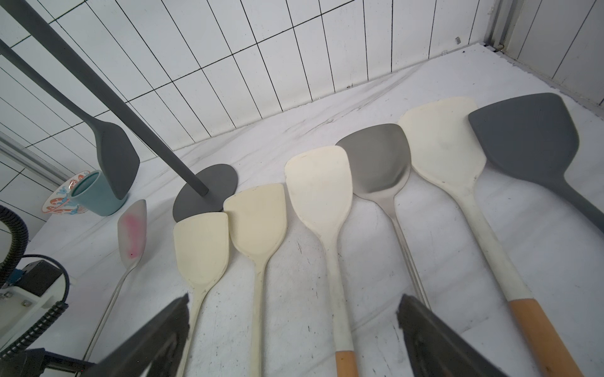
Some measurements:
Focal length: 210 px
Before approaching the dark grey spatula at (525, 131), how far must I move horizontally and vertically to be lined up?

Right by 25.3 centimetres / up by 3.7 centimetres

